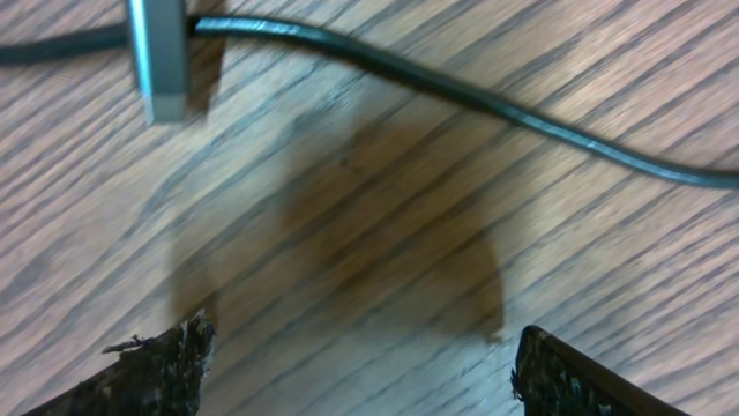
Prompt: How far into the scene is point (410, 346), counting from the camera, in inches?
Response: 4.2 in

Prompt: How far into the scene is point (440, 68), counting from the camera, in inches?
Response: 3.7 in

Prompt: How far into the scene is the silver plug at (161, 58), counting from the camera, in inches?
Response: 3.3 in

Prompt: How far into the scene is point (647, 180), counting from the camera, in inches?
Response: 3.9 in

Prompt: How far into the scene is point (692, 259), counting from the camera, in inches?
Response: 4.1 in

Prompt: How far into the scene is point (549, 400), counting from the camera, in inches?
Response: 3.1 in

